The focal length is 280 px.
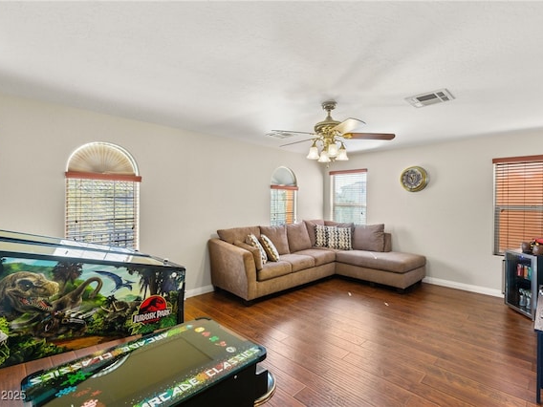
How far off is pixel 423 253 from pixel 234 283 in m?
3.25

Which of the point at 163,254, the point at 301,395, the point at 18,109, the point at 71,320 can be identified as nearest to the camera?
the point at 71,320

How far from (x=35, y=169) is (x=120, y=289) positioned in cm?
247

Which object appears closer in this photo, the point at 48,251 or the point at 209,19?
the point at 48,251

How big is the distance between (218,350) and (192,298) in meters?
3.11

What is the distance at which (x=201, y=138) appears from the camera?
4.18 metres

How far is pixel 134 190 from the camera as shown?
3.62m

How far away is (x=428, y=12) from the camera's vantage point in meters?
1.49

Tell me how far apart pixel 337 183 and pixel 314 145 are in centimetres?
333

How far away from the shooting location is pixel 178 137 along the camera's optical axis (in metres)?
3.95

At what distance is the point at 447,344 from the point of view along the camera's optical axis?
2.66 meters

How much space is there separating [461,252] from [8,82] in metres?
5.88

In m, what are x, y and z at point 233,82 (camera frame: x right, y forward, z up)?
(-0.32, 2.40, 1.03)

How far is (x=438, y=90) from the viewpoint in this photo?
246 cm

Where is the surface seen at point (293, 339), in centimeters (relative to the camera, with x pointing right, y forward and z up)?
(23, 280, -136)

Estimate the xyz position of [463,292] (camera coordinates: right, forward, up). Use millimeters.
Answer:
(2900, 4167, -1352)

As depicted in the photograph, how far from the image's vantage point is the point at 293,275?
4.18 metres

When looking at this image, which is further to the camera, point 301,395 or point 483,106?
point 483,106

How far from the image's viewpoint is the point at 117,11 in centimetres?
155

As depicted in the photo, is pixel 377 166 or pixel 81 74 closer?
pixel 81 74

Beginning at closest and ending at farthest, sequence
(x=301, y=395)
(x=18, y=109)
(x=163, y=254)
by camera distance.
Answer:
(x=301, y=395) < (x=18, y=109) < (x=163, y=254)

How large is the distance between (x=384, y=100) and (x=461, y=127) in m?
1.66

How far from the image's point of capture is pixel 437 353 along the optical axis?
8.22 ft
